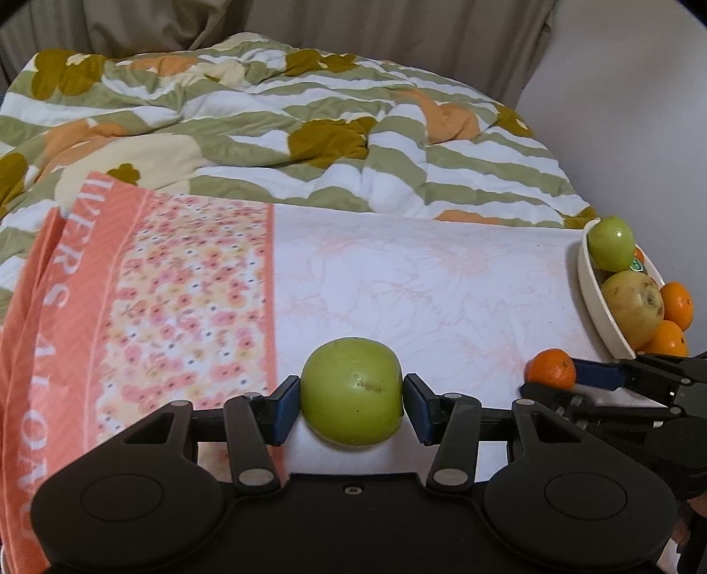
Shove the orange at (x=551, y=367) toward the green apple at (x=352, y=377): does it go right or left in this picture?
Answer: Left
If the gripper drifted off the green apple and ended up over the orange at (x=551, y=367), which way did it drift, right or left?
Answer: Right
